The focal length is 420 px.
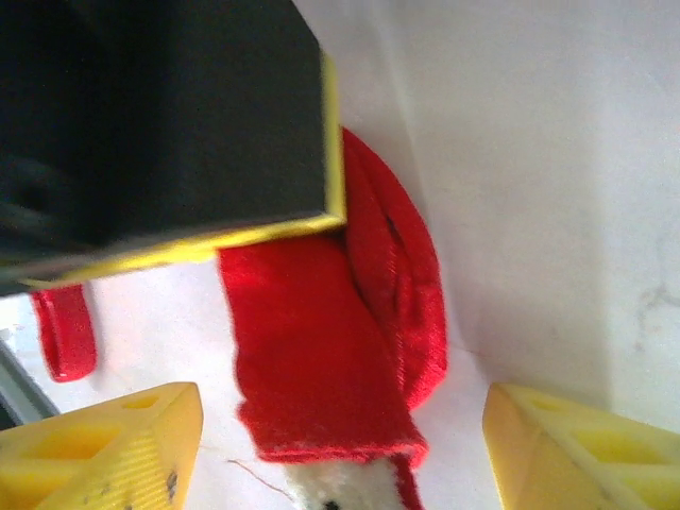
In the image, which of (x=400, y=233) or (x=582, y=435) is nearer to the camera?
(x=582, y=435)

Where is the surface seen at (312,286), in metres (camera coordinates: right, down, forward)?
(-0.005, 0.007, 0.091)

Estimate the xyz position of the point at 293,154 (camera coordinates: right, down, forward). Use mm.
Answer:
(-7, -16, 67)

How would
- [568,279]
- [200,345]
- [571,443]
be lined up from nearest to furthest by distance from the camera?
[571,443] < [568,279] < [200,345]

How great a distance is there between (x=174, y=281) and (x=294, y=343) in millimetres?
97

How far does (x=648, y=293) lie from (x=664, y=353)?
0.037 ft

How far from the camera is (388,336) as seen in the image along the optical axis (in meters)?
0.09

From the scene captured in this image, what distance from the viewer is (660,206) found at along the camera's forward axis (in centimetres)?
7.7

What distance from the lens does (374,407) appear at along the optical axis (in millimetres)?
82

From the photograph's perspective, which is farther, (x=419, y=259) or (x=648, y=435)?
(x=419, y=259)

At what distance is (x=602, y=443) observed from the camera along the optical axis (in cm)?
6.8

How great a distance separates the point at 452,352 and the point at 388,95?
0.221ft

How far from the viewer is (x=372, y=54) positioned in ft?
0.36

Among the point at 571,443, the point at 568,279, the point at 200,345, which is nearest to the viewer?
the point at 571,443

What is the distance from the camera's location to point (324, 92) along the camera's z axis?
81mm

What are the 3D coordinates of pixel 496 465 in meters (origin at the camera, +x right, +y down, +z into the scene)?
(0.033, 0.044, 0.087)

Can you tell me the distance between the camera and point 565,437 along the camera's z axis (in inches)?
2.60

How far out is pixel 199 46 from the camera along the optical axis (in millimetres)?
53

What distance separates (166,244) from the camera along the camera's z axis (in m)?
0.05

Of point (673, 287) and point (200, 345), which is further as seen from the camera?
point (200, 345)

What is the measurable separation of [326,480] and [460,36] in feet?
0.34

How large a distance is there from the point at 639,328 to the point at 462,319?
35 mm

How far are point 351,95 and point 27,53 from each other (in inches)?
3.26
